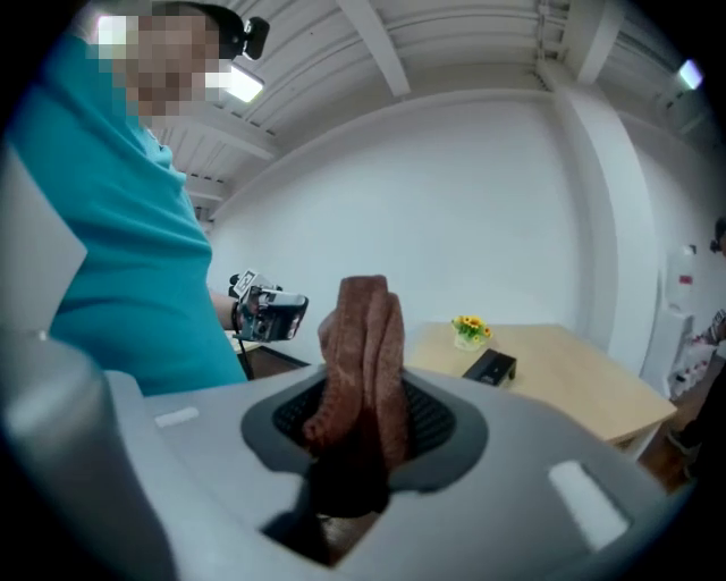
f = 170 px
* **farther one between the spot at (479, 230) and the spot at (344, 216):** the spot at (344, 216)
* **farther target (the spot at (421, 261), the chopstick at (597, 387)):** not visible
